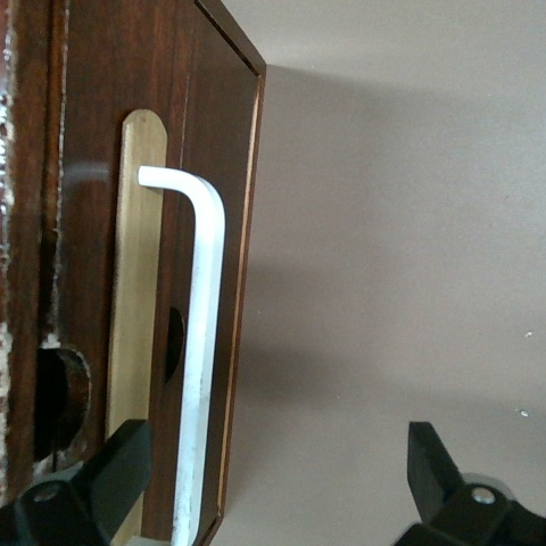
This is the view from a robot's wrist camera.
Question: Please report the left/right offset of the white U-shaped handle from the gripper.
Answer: About 2.6cm left.

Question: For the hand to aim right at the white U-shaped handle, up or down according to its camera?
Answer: Up from the camera's view.

